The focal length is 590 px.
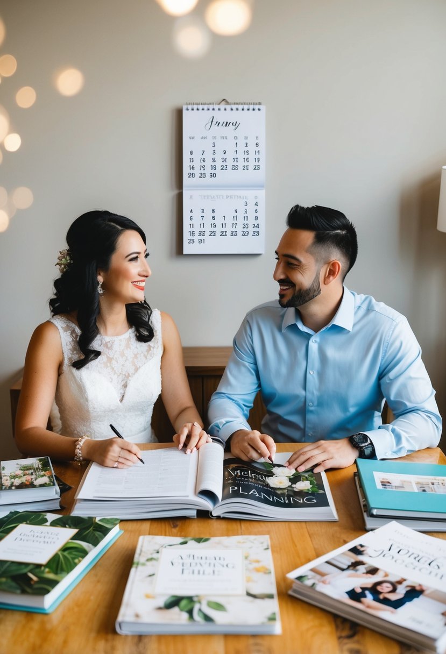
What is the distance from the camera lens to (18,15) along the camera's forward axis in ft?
8.30

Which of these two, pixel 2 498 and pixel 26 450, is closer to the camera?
pixel 2 498

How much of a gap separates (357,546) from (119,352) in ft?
3.84

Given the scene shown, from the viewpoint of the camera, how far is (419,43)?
2.57 m

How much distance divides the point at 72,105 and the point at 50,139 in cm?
18

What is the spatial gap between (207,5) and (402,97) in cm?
94

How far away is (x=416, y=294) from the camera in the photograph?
9.11ft

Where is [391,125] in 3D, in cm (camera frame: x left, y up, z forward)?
(-76, 91, 264)

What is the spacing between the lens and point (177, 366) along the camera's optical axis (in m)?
2.10

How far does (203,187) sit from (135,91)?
1.67ft

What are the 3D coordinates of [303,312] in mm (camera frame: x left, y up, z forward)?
(-263, 46, 1908)

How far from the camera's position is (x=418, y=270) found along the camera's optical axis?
2758mm

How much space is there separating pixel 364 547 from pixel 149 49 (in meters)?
2.28

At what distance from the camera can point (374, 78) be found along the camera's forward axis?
2600mm

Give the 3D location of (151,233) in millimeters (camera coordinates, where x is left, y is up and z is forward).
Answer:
(331, 431, 2711)

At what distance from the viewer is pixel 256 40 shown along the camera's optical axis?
101 inches

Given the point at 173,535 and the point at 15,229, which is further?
the point at 15,229

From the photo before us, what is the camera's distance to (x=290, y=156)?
2.66 metres

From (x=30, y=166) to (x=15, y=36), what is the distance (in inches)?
21.6

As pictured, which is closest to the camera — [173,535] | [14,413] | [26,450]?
[173,535]

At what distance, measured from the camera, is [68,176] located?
266 cm

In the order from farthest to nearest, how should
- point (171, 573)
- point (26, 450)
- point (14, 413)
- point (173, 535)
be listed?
point (14, 413) → point (26, 450) → point (173, 535) → point (171, 573)
